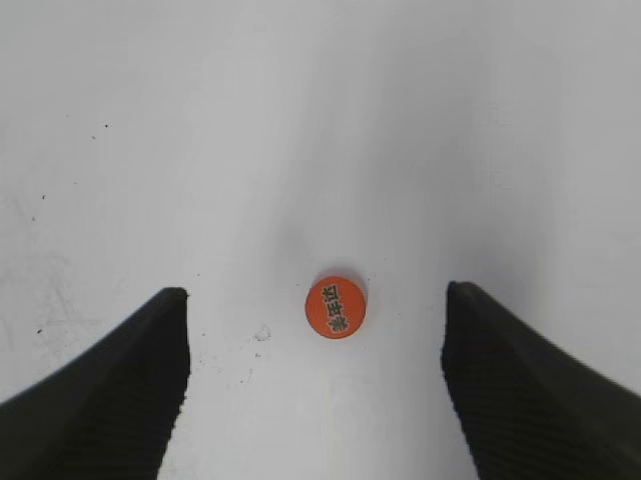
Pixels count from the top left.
[request] How far off is the cap at (x=336, y=308) from whoever took this picture? Answer in mm. A rough figure will do.
[reply] 224 mm
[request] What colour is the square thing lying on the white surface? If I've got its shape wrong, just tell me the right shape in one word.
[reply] Round
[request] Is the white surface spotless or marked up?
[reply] Marked with specks and scuffs
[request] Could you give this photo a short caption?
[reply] Small round object between dark gripper fingers
